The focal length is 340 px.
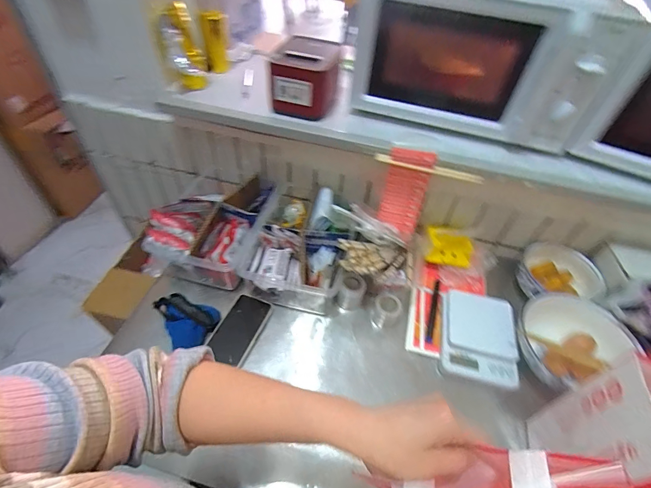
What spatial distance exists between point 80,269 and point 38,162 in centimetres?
49.7

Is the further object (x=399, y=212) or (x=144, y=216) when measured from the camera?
(x=144, y=216)

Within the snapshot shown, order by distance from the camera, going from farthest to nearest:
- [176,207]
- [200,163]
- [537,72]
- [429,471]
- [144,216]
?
1. [144,216]
2. [200,163]
3. [176,207]
4. [537,72]
5. [429,471]

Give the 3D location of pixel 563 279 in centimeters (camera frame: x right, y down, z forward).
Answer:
(51.6, 7.6, 74.4)

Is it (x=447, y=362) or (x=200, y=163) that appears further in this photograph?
(x=200, y=163)

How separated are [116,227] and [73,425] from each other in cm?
166.3

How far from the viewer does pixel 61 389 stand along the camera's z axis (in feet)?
0.821

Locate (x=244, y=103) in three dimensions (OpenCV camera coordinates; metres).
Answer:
(-0.174, -0.299, 0.733)

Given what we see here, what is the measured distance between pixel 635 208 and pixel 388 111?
0.498 m

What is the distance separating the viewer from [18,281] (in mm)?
1468

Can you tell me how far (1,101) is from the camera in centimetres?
126.6

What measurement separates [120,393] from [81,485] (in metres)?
0.067

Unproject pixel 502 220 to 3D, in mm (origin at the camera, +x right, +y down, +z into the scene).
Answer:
(390, -51, 755)

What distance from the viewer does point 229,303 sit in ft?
2.279

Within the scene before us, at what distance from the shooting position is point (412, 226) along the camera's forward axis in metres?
0.758

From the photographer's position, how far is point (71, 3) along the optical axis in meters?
0.592

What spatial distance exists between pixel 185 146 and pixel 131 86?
15.7cm

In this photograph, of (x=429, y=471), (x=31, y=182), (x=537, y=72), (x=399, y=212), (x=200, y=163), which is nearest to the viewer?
(x=429, y=471)

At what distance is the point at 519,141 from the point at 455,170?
135 mm

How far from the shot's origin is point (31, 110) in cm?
133.5

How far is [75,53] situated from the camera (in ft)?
2.256

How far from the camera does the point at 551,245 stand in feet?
2.457

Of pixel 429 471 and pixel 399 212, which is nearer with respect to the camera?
pixel 429 471
